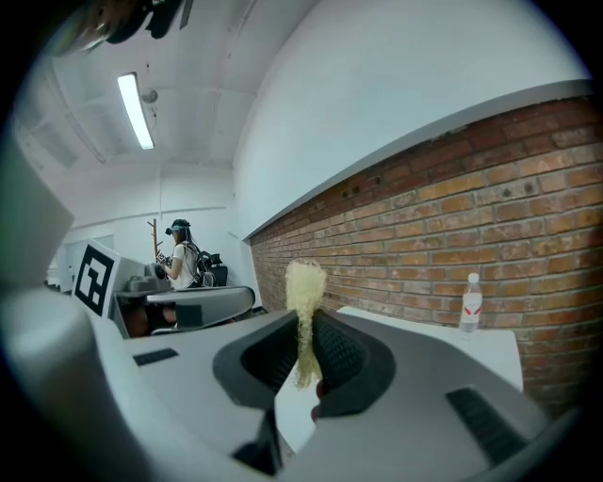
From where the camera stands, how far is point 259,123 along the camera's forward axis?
124.7cm

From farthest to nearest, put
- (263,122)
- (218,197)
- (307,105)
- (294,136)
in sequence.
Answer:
(218,197) > (263,122) > (294,136) > (307,105)

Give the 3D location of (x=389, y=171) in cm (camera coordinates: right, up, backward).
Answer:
(34.4, 27.7, -50.7)

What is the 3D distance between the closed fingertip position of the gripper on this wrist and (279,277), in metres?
1.574

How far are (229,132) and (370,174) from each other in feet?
8.073

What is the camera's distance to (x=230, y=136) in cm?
192.3

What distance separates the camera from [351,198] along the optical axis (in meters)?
0.683

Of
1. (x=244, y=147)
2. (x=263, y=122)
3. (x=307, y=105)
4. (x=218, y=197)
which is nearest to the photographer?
(x=307, y=105)

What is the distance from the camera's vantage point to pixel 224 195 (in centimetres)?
256.3

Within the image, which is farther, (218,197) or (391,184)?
(218,197)

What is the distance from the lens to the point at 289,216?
48.00 inches

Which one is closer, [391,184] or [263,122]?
[391,184]

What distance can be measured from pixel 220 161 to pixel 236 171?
1.998ft

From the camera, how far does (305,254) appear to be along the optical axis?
3.566 ft

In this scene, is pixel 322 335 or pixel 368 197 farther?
pixel 368 197

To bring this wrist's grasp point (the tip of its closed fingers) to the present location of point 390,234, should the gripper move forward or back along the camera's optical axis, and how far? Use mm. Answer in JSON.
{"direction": "forward", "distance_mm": 439}

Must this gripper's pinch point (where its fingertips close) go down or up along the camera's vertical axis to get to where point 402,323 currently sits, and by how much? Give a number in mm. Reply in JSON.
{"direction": "down", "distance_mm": 310}

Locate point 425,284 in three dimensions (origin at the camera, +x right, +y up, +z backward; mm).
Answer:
(456, -176, -437)

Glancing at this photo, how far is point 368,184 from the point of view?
0.596 m

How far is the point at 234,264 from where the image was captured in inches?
97.84

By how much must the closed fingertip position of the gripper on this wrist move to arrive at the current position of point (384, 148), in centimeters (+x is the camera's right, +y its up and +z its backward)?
(27.0, 35.6, -28.7)

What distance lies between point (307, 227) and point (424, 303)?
816 millimetres

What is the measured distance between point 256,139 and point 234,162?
1585 millimetres

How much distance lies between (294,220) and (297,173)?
43.8cm

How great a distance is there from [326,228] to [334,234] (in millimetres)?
71

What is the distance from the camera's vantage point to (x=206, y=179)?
2.382 meters

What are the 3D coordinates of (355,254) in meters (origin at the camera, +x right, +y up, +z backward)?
(0.256, -0.082, -0.708)
